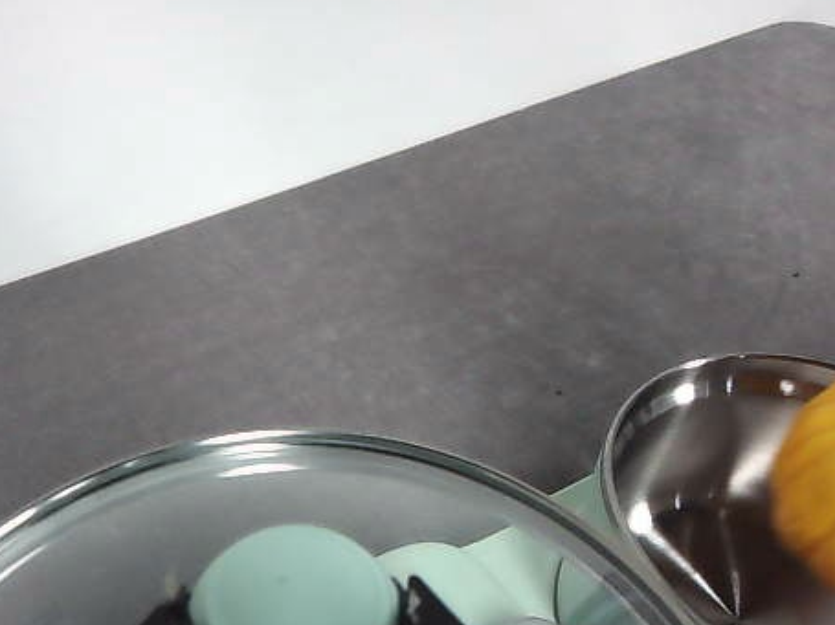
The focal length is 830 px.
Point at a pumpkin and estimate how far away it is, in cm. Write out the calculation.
Pixel: (823, 460)
Endpoints: (820, 394), (820, 576)
Size in the image = 576 − 394 = 182 px
Actual size ≈ 6.9 cm
Distance from the camera = focal length × actual size / size in the image = 830 × 6.9 / 182 = 31.5 cm
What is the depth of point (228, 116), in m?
0.618
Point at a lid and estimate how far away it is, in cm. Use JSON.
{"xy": [32, 607], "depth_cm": 16.3}
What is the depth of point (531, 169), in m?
0.701
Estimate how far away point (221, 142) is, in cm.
62.9
